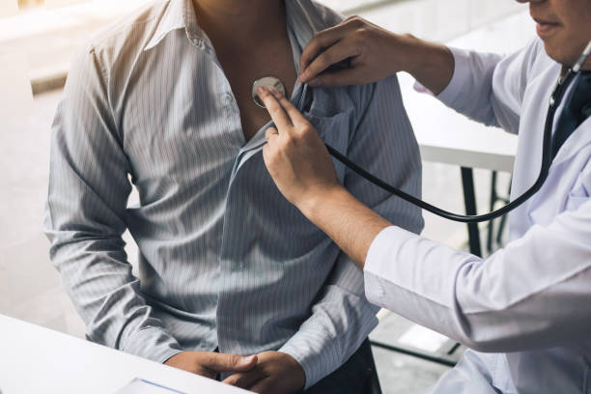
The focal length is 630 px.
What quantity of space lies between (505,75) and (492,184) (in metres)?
1.42

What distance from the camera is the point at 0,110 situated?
52.4 inches

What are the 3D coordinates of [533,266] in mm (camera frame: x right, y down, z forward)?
(311, 90, 816)

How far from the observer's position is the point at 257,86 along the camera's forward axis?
43.1 inches

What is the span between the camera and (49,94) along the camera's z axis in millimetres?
1472

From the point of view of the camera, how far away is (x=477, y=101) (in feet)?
4.69

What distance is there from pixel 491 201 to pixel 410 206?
1.66 m

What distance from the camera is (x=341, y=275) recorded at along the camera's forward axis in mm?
1169

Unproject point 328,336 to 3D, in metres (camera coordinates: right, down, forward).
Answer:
(0.06, 0.24, 1.09)

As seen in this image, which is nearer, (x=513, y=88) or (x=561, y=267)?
(x=561, y=267)

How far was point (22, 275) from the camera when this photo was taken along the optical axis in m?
1.53

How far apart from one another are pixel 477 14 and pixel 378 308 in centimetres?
327

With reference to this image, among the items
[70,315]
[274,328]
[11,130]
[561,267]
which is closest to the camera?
[561,267]

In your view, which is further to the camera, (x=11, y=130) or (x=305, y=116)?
(x=11, y=130)

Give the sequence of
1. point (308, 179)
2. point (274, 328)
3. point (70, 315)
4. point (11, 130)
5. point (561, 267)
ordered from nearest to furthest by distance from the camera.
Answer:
point (561, 267), point (308, 179), point (274, 328), point (11, 130), point (70, 315)

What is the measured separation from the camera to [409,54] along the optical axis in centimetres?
127

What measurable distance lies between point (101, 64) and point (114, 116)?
91mm

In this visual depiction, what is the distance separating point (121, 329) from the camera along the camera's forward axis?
1058mm

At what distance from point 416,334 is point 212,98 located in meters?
1.56

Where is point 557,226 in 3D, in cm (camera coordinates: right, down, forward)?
(34, 4, 82)

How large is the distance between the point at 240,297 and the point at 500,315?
460mm

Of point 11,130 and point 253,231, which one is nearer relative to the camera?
point 253,231

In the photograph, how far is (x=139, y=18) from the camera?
111 centimetres
